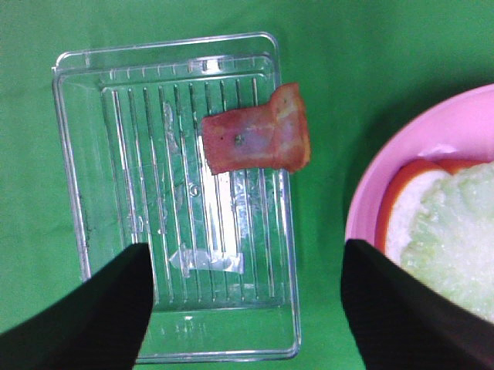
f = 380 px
How far is the pink plate at (455, 129) displaced vertically from the end effector's aim, in the end effector frame, in centimetres?

0.8 centimetres up.

What is the lateral distance, with direction, from the gripper tips to the pink plate at (455, 129), in centimetres?

13.8 centimetres right.

What horizontal-and-vertical displacement aligns the gripper with the reddish bacon strip at (266, 135), in centimetres?

1.7 centimetres right, then 0.1 centimetres up.

How far forward must the end effector still travel before its fingertips come level with the pink plate at (455, 129), in centimetres?

About 13.7 centimetres.

How far does the hand have to reach forward to get level with the reddish bacon strip at (266, 135), in centimetres?

About 14.9 centimetres.

